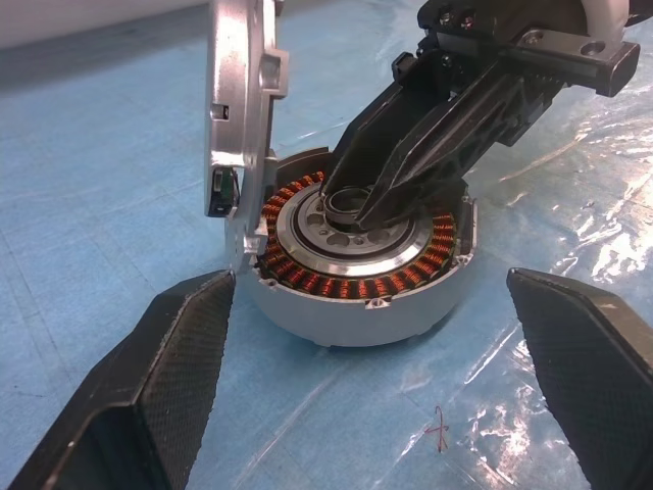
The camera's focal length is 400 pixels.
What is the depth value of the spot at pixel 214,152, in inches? Around 3.9 inches.
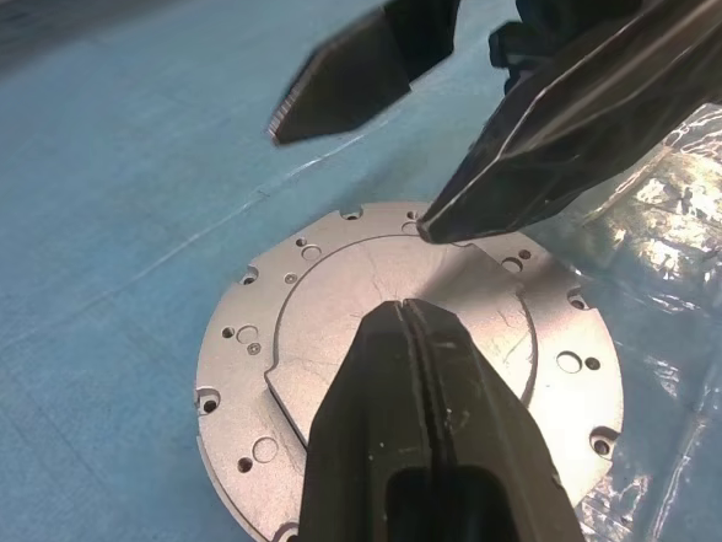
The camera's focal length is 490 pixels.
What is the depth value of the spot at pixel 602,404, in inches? Around 4.0 inches.
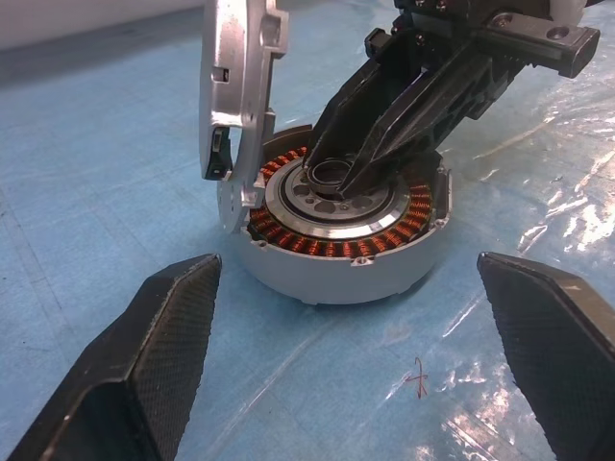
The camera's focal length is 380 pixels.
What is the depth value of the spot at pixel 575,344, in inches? Around 2.7 inches.
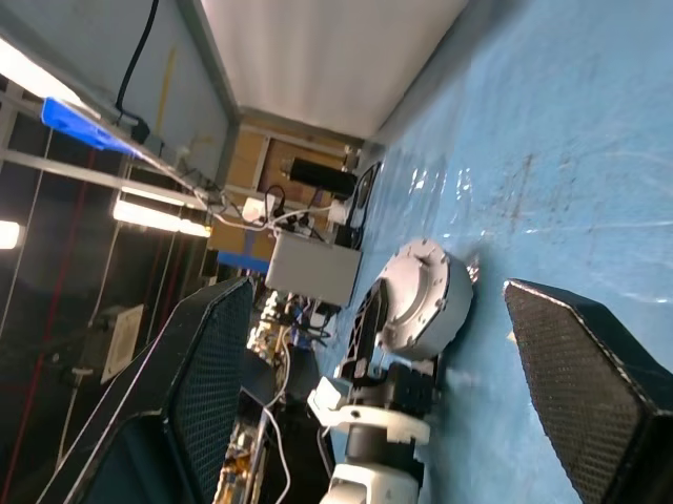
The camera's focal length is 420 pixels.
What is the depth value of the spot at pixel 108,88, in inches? Around 18.9 inches.
